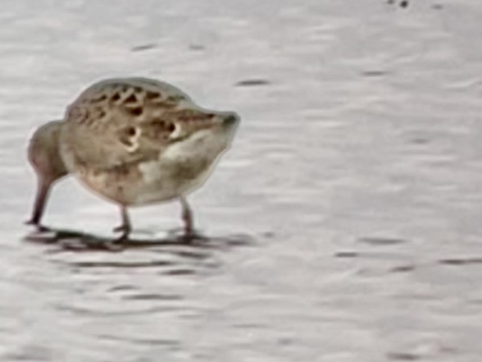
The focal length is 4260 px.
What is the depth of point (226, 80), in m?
3.73
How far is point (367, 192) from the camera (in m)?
3.29
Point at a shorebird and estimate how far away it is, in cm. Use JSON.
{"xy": [131, 146], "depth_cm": 336.9}
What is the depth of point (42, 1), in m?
4.09
